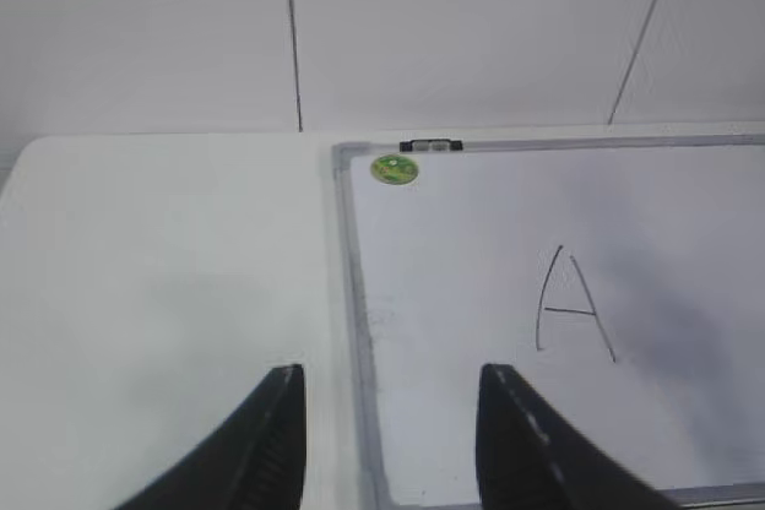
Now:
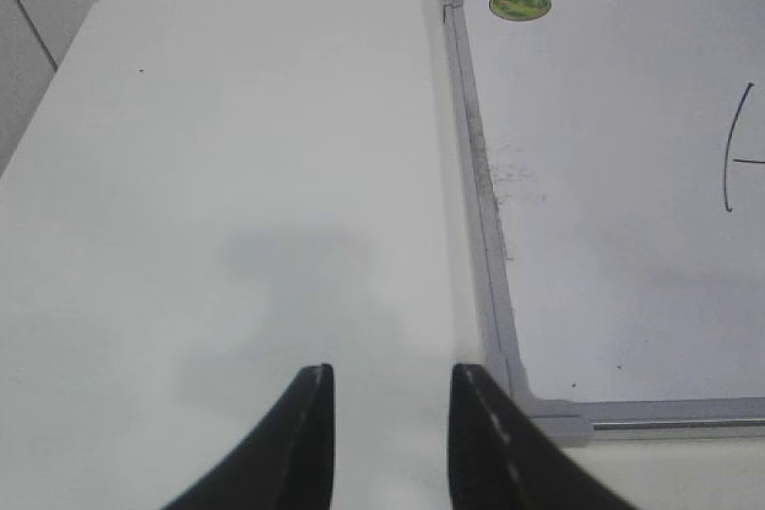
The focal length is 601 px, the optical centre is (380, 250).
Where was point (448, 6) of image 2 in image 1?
[337, 169]
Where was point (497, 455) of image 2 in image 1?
on the gripper
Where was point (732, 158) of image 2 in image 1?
[544, 307]
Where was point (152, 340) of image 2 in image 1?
[83, 469]
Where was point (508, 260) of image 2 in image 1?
[378, 391]
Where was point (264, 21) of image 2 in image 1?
[184, 172]
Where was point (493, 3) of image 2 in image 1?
[373, 167]
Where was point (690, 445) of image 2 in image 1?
out of view
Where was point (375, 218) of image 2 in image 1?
[276, 355]
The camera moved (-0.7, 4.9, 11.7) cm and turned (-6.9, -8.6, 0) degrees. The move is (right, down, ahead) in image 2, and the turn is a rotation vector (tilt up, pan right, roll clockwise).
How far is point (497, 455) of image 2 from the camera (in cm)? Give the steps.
Same point in image 1: it moves with the camera, so can't triangulate
Depth by eye: about 8.4 cm
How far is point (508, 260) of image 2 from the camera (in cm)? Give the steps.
Same point in image 1: (378, 391)
Lens distortion: small
Corrected for the turn = (378, 391) rotated by (6.9, 8.6, 0) degrees = (468, 317)
Parallax in y = 317 - 260 = 57 px
Pixels from centre = 317 - 250 = 67 px
Depth = (focal length * move down - pixels from centre * move ahead) / parallax = (601 * 4.9 - 67 * 11.7) / 57 = (2944.9 - 783.9) / 57 = 2161 / 57 = 37.9 cm
